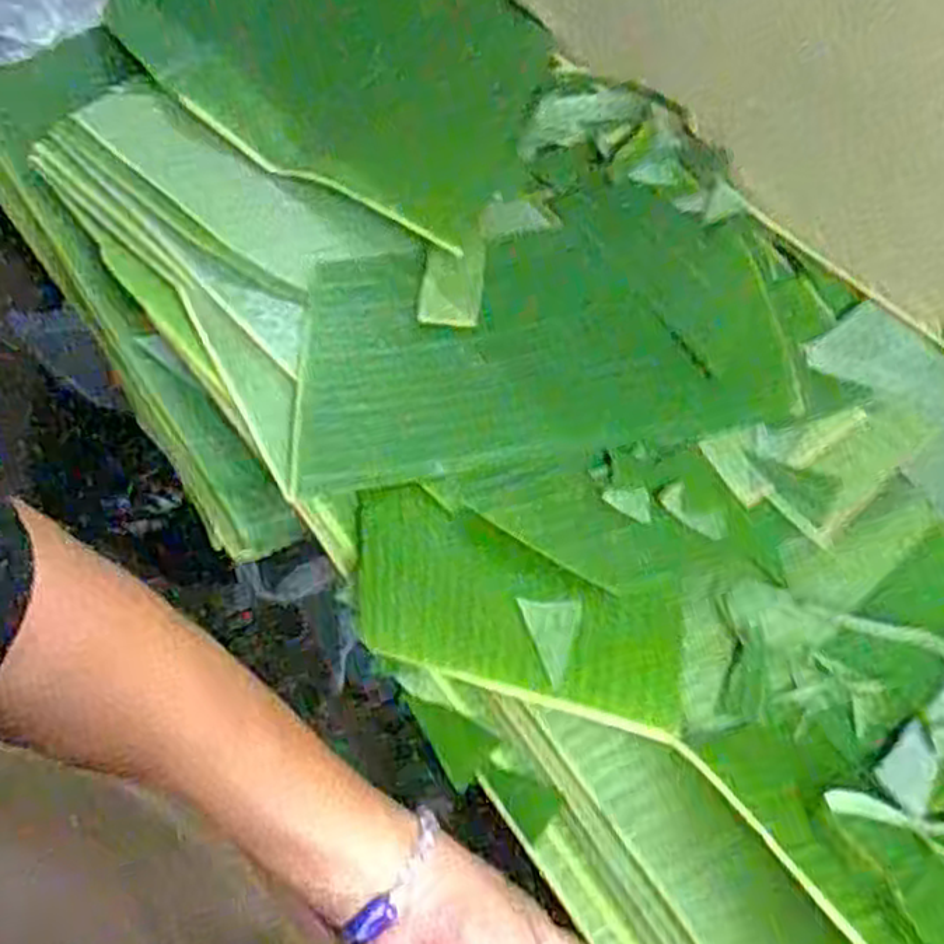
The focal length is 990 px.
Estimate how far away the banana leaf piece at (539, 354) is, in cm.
61.5
